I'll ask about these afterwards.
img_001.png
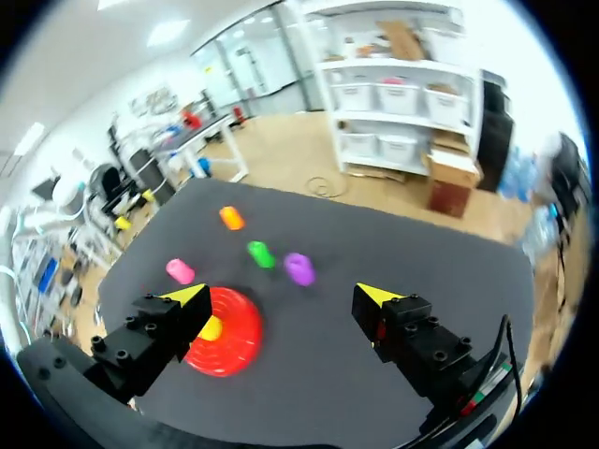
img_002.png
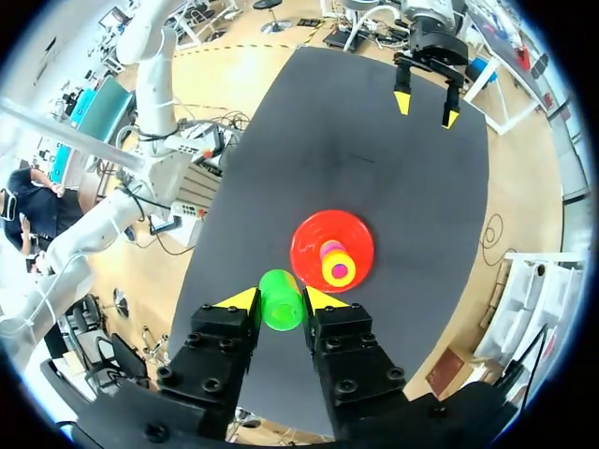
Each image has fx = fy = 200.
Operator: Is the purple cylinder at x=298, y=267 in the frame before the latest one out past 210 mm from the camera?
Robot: yes
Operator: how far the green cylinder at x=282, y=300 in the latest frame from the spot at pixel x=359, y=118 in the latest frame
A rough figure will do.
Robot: about 460 mm
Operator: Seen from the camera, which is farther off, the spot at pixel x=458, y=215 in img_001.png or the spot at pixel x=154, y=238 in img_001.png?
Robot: the spot at pixel x=458, y=215 in img_001.png
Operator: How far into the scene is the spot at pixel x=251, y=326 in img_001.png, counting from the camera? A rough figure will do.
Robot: about 282 mm
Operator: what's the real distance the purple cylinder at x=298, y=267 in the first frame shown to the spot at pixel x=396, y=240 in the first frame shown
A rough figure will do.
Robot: about 196 mm
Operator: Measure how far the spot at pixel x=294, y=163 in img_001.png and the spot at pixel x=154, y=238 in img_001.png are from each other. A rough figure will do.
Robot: about 1774 mm
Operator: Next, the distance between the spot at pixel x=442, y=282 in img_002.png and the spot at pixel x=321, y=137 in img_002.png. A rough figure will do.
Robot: about 443 mm
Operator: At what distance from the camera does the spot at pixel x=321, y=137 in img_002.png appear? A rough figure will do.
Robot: about 433 mm
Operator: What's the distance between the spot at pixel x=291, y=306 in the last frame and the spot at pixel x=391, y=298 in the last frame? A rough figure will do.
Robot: about 367 mm
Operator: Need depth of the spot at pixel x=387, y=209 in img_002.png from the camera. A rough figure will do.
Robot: about 385 mm
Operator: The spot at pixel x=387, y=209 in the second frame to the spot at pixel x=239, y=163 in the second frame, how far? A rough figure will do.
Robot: about 367 mm
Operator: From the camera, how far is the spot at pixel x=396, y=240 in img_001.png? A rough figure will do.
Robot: about 337 mm
